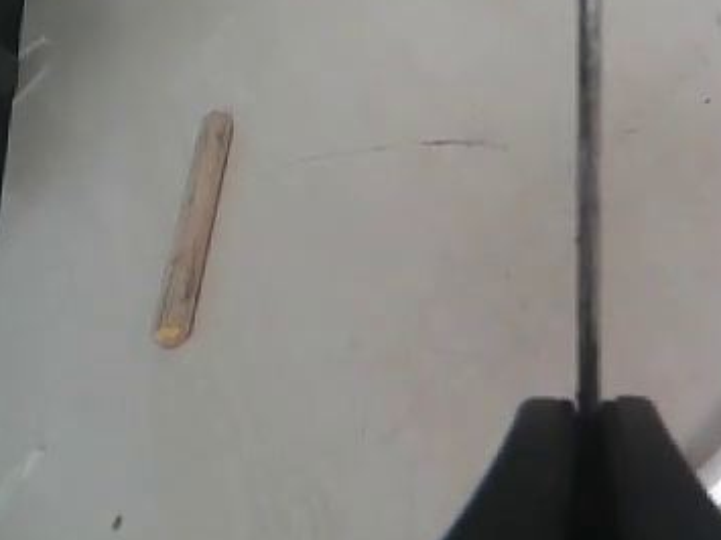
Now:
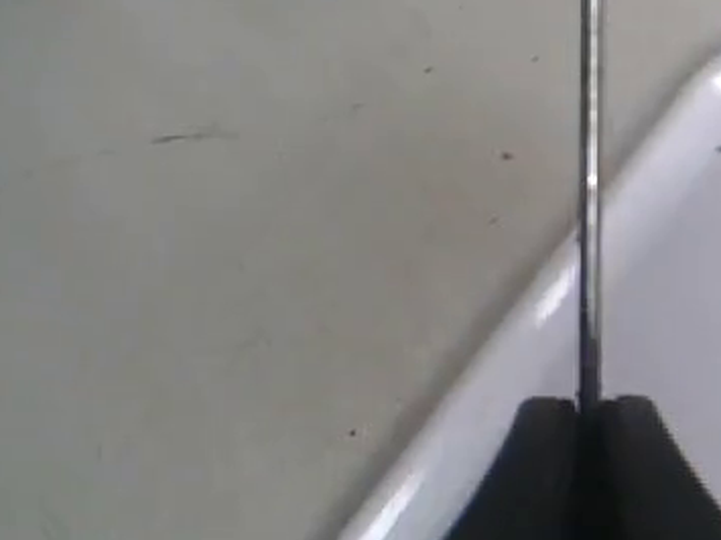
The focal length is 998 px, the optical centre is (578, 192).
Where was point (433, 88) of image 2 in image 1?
[713, 120]
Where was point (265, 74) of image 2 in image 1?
[534, 89]
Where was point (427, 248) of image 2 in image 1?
[703, 283]
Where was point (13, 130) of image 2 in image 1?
[285, 120]
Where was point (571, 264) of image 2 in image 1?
out of view
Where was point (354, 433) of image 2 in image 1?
hidden
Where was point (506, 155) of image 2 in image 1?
out of view
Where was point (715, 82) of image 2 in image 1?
out of view
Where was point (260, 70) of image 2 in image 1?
[530, 85]
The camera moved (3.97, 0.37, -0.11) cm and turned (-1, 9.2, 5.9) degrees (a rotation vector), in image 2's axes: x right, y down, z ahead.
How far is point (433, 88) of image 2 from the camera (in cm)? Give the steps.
Same point in image 1: (713, 120)
Lens distortion: small
With the camera's turn undone = (713, 120) rotated by (1, -9.2, -5.9) degrees = (543, 98)
Disparity in x = 543 - 433 = 110 px
Pixels from centre = 543 - 578 = -35 px
Depth = (focal length · move right - pixels from centre · move ahead) / disparity = (998 · 3.97 - (-35) · (-0.11)) / 110 = (3962.06 - 3.85) / 110 = 3958.21 / 110 = 36.0 cm
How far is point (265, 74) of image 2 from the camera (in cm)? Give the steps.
Same point in image 1: (534, 89)
Lens distortion: small
With the camera's turn undone = (534, 89) rotated by (1, -9.2, -5.9) degrees = (359, 83)
Disparity in x = 359 - 265 = 94 px
Pixels from centre = 359 - 578 = -219 px
Depth = (focal length · move right - pixels from centre · move ahead) / disparity = (998 · 3.97 - (-219) · (-0.11)) / 94 = (3962.06 - 24.09) / 94 = 3937.97 / 94 = 41.9 cm
